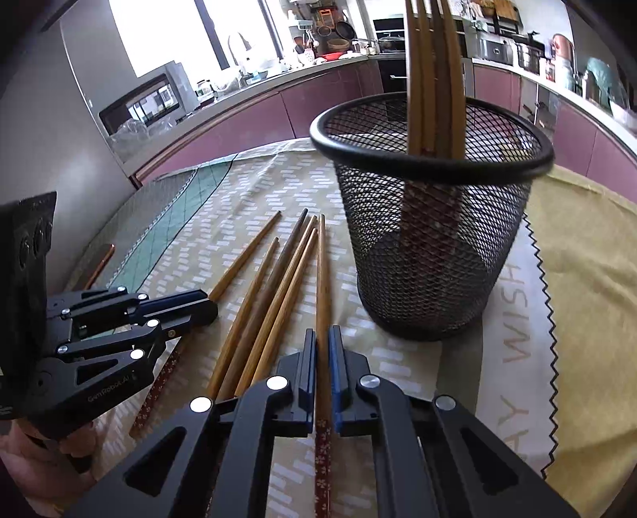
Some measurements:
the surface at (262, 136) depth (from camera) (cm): 84
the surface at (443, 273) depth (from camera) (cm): 8
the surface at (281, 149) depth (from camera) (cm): 28
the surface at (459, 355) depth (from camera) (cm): 10
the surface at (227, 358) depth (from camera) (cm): 13
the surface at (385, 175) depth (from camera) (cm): 5
